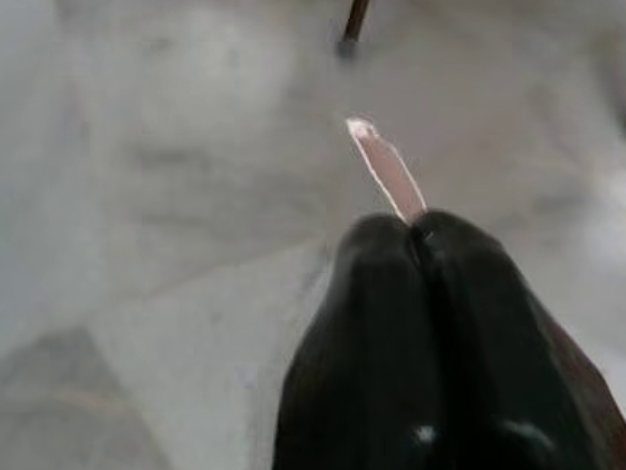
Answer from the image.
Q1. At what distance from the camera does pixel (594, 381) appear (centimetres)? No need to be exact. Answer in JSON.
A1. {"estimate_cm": 7}

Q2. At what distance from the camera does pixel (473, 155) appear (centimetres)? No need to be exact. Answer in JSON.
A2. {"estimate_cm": 81}

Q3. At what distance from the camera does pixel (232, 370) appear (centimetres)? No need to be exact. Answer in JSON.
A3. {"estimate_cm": 70}

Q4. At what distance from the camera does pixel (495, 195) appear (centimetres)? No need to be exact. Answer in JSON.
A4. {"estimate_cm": 80}

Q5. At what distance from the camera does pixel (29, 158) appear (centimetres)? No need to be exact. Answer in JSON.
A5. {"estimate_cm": 81}

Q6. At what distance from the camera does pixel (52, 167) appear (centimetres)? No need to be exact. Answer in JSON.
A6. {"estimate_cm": 80}

